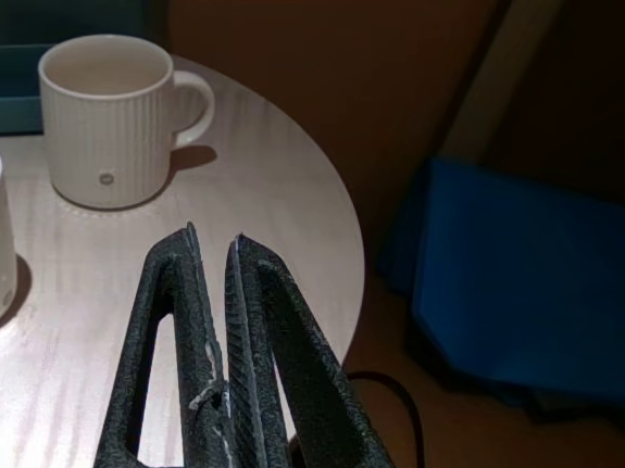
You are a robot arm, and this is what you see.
* **depth to pixel [540, 198]:** 88.0 centimetres.
* **depth to pixel [377, 142]:** 94.1 centimetres.
* **depth to pixel [382, 384]:** 81.0 centimetres.
* **depth to pixel [17, 425]:** 35.5 centimetres.
* **depth to pixel [44, 402]:** 36.8 centimetres.
* **depth to pixel [126, 288]:** 44.1 centimetres.
